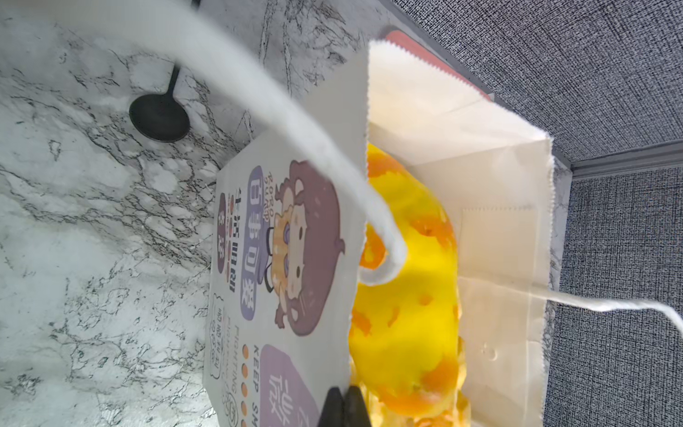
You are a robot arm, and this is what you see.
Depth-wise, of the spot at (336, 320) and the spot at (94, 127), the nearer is the spot at (336, 320).
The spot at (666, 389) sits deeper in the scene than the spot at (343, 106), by 0.472 m.
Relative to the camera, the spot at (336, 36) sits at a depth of 0.414 m.
